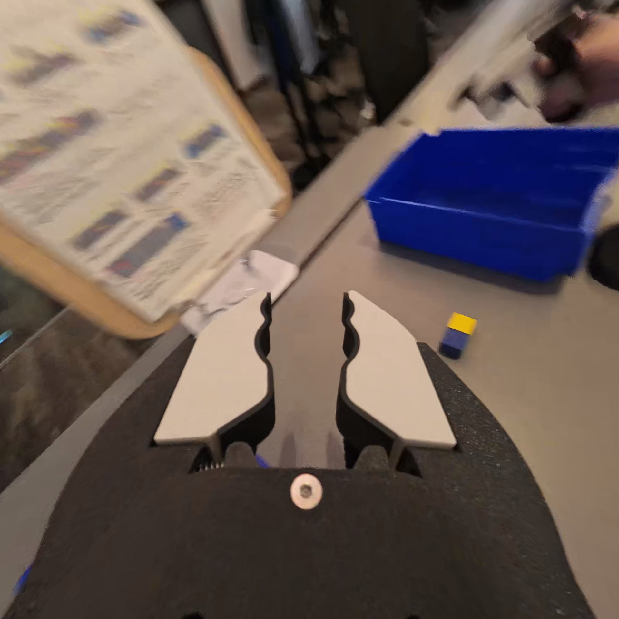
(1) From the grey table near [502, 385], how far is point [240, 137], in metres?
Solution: around 0.479m
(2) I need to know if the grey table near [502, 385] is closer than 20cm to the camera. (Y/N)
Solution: N
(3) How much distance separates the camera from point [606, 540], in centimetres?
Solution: around 22.1cm
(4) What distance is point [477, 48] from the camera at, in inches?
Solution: around 37.6in
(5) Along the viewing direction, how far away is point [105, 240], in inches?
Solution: around 11.7in
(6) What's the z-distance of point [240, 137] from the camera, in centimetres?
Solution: around 37.8cm
